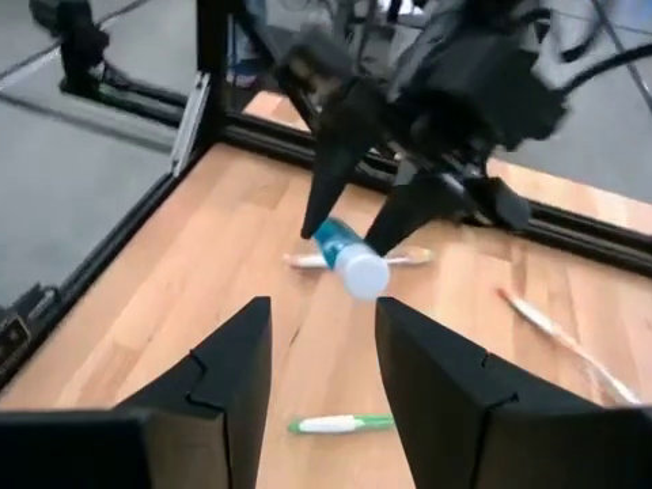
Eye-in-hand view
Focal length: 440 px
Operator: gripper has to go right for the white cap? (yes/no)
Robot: yes
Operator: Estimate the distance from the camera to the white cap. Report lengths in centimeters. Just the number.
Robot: 20.7
